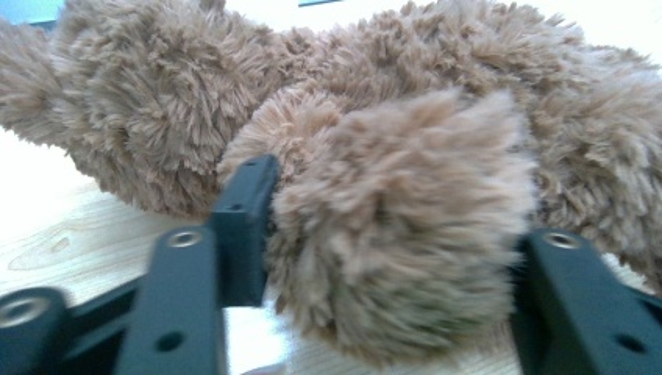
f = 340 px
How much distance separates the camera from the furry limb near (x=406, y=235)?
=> ~0.074 m
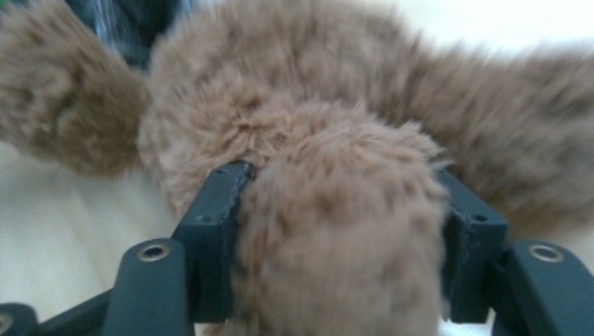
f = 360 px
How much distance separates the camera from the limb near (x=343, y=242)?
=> ~0.071 m
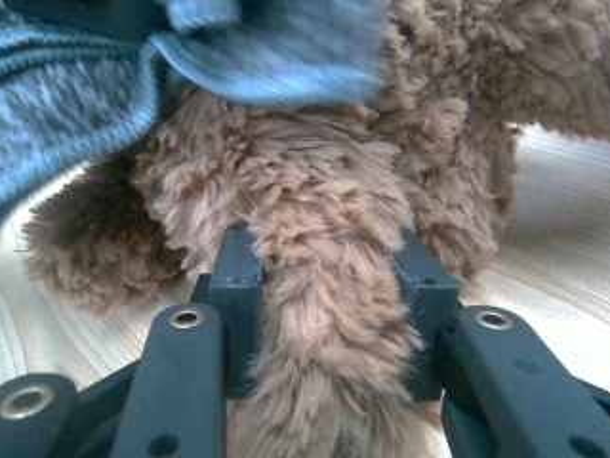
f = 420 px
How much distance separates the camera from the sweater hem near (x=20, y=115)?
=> ~0.092 m
